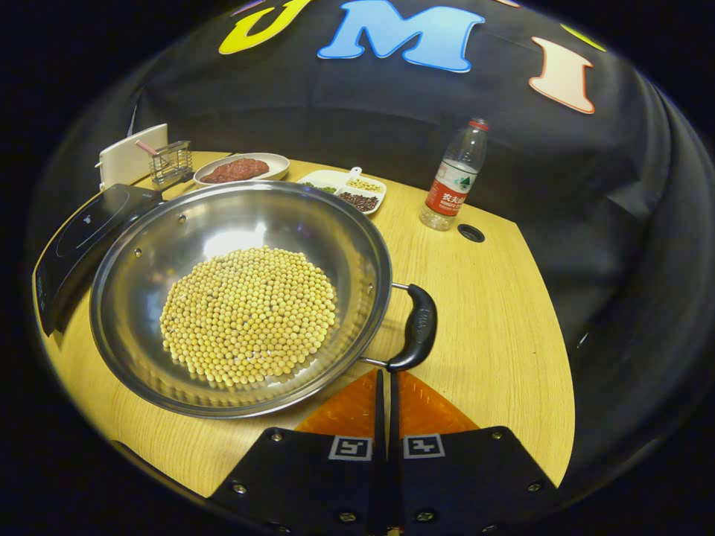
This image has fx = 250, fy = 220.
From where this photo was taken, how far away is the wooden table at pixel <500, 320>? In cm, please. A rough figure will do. It's about 24 cm away.
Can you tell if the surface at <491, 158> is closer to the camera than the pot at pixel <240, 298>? No.
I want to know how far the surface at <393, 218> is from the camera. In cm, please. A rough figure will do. Around 39 cm.
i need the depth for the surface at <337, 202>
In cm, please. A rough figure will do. I'd estimate 23 cm.
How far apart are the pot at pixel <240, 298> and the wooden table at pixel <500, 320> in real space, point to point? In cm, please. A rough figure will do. 28 cm or so.
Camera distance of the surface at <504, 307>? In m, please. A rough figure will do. Depth: 0.26 m.
